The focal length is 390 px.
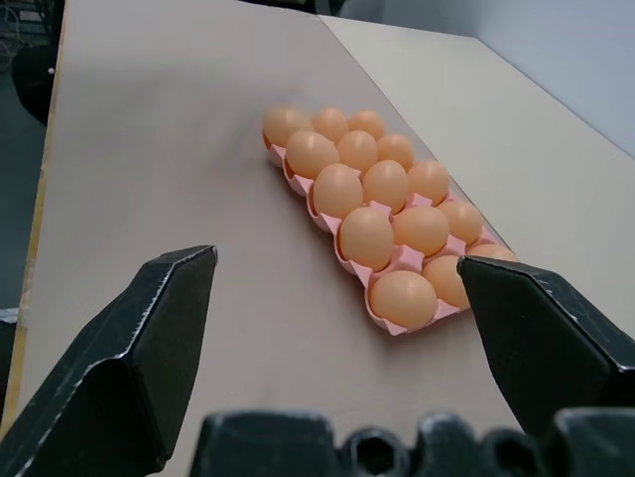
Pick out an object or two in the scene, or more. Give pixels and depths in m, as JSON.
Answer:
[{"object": "carton", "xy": [382, 322], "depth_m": 0.250}]

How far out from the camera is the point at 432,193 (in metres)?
0.339

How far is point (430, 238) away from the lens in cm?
28.9

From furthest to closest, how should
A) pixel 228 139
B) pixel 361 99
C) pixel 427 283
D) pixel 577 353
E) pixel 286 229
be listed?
pixel 361 99 > pixel 228 139 > pixel 286 229 > pixel 427 283 > pixel 577 353

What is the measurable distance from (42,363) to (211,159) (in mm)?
208

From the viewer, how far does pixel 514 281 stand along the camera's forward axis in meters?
0.077

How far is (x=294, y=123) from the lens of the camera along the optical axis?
357 millimetres

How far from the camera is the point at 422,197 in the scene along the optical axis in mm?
336

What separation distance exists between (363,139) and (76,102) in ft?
0.898

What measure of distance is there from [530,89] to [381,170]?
575 millimetres

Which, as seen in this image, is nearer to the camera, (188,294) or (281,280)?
(188,294)

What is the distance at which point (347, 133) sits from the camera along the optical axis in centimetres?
35.6

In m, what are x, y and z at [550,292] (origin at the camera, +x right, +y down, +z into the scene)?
(0.042, 0.010, 0.070)

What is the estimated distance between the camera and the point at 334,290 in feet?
0.932

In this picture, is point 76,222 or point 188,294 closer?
point 188,294

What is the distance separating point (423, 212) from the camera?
298 millimetres

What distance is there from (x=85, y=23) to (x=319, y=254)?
0.444 m

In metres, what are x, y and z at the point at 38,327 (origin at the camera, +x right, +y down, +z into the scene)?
(-0.153, 0.051, 0.215)
